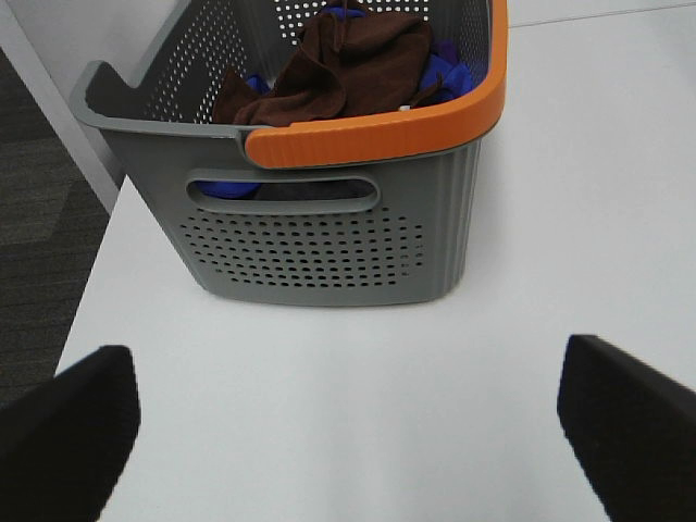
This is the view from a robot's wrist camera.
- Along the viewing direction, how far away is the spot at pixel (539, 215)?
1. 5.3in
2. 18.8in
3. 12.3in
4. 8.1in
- 2
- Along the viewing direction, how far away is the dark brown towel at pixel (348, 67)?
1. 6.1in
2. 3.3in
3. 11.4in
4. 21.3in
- 4
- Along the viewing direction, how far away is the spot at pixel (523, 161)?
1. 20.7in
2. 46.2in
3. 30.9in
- 1
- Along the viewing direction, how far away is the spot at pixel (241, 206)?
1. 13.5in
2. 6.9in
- 1
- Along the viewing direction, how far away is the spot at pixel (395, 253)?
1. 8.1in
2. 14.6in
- 2
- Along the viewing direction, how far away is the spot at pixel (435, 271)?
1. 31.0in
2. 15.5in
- 2
